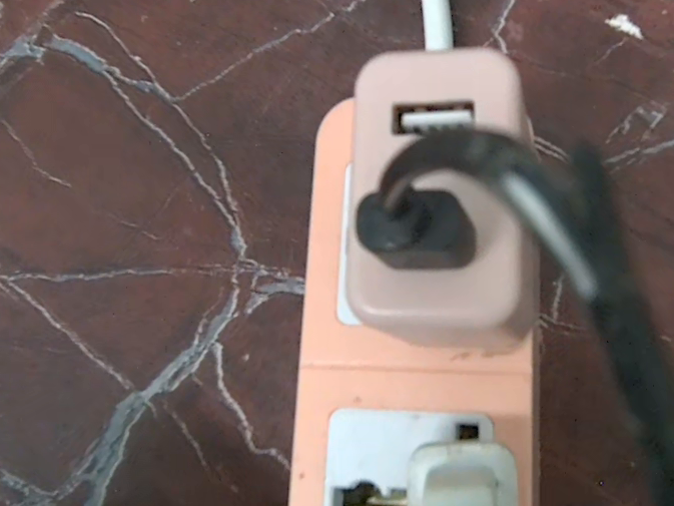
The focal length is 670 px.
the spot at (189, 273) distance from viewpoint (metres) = 0.195
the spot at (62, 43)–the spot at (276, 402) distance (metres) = 0.124
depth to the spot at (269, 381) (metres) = 0.182
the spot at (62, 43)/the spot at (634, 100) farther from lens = spot at (62, 43)
